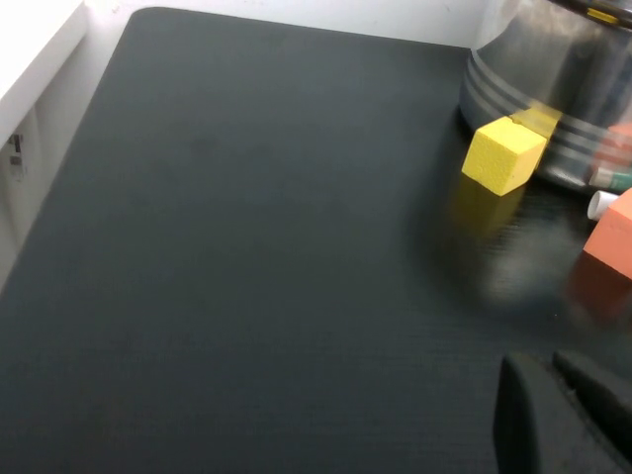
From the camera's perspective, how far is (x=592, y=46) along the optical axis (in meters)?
0.40

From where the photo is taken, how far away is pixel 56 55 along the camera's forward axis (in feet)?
1.85

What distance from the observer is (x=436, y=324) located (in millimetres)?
324

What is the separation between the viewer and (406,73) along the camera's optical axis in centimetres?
58.0

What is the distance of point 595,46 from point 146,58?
355 mm

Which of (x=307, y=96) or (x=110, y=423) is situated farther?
(x=307, y=96)

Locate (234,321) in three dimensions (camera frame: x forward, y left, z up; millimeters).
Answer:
(305, 42, -43)

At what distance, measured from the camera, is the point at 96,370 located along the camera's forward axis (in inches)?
10.66

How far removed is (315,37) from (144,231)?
1.153 ft

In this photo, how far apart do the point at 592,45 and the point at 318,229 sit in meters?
0.22

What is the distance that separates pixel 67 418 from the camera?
25.0 cm

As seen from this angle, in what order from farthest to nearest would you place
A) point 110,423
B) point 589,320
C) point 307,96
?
1. point 307,96
2. point 589,320
3. point 110,423

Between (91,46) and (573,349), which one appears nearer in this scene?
(573,349)

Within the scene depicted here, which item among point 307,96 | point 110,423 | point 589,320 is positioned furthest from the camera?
point 307,96

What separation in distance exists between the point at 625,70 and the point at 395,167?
0.16 m

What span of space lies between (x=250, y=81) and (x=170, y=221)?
0.673 ft

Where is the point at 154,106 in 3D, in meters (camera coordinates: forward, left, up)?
(0.462, 0.124, 0.101)

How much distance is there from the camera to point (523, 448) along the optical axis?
0.307 feet

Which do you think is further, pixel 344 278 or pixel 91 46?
pixel 91 46

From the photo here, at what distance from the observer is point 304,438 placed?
25.9cm

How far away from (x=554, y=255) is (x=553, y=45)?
14.6 cm

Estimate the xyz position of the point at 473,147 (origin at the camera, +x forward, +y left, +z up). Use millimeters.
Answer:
(437, -114, 65)

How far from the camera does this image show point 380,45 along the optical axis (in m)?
0.63
